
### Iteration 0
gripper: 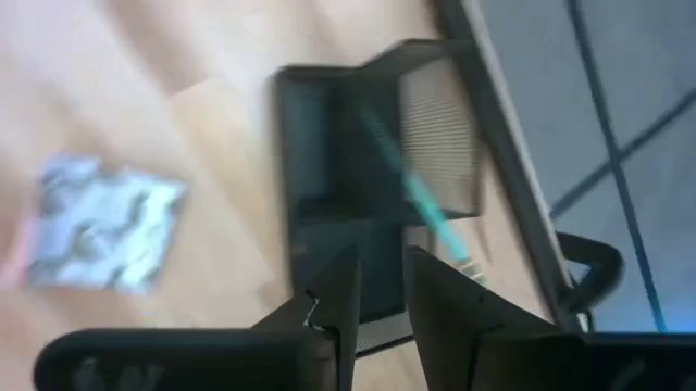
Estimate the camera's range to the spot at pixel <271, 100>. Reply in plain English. The picture puts the spot at pixel <271, 100> at a depth of 25.9 centimeters.
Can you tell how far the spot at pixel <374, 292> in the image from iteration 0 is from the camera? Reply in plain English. Looking through the camera, the spot at pixel <374, 292> in the image from iteration 0 is about 30.9 centimeters away.
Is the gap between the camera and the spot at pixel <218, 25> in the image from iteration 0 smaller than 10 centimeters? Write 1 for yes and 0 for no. 0

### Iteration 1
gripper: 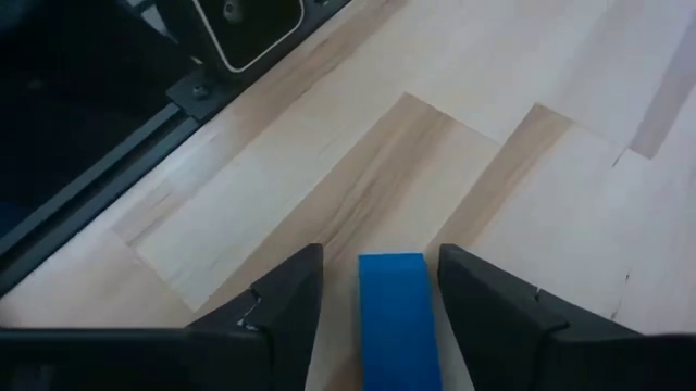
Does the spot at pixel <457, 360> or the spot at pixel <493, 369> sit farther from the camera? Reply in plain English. Of the two, the spot at pixel <457, 360> and the spot at pixel <493, 369>, the farther is the spot at pixel <457, 360>.
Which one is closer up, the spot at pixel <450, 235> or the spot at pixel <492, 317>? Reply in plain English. Of the spot at pixel <450, 235> and the spot at pixel <492, 317>, nearest the camera position is the spot at pixel <492, 317>.
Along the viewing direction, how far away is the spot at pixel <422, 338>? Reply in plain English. The distance between the lens and the spot at pixel <422, 338> is 9.3 centimeters.

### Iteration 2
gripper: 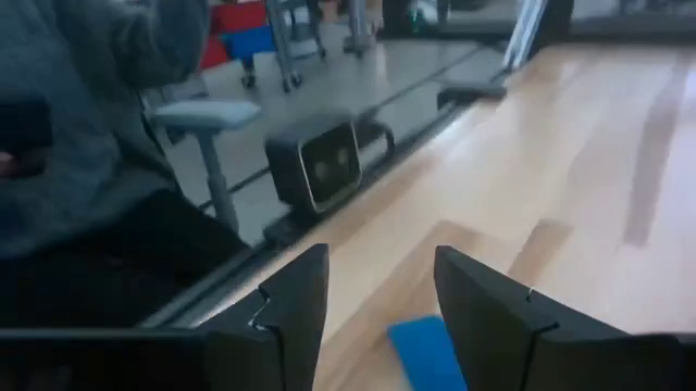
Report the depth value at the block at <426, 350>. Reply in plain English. In camera coordinates, the block at <426, 350> has a depth of 13.0 centimeters.
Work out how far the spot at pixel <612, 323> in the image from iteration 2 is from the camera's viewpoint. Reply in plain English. The spot at pixel <612, 323> in the image from iteration 2 has a depth from the camera of 12.9 centimeters.
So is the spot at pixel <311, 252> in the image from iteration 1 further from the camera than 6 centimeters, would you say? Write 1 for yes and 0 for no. 1
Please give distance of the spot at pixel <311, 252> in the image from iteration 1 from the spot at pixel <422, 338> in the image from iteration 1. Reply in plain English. distance from the spot at pixel <311, 252> in the image from iteration 1 to the spot at pixel <422, 338> in the image from iteration 1 is roughly 3.7 centimeters
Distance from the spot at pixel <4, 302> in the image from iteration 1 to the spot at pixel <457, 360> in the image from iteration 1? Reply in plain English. The Euclidean distance from the spot at pixel <457, 360> in the image from iteration 1 to the spot at pixel <4, 302> in the image from iteration 1 measures 13.3 centimeters.
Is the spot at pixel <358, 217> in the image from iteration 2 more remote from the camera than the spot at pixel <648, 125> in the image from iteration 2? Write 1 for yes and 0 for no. 0
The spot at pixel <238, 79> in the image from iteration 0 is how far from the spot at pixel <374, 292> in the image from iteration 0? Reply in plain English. Going straight from the spot at pixel <374, 292> in the image from iteration 0 to the spot at pixel <238, 79> in the image from iteration 0 covers 20.3 centimeters.
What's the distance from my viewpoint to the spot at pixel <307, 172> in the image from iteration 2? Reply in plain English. From where the picture was taken, the spot at pixel <307, 172> in the image from iteration 2 is about 18.1 centimeters away.
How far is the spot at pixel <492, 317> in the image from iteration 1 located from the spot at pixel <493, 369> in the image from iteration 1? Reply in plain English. distance from the spot at pixel <492, 317> in the image from iteration 1 to the spot at pixel <493, 369> in the image from iteration 1 is roughly 1.1 centimeters
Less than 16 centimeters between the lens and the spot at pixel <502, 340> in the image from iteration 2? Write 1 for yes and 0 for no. 1
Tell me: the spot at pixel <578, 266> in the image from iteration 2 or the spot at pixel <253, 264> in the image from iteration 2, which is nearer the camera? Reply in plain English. In the depth comparison of the spot at pixel <578, 266> in the image from iteration 2 and the spot at pixel <253, 264> in the image from iteration 2, the closer one is the spot at pixel <578, 266> in the image from iteration 2.
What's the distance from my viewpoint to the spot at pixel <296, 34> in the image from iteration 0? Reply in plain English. The distance from the camera to the spot at pixel <296, 34> in the image from iteration 0 comes out to 26.1 centimeters.
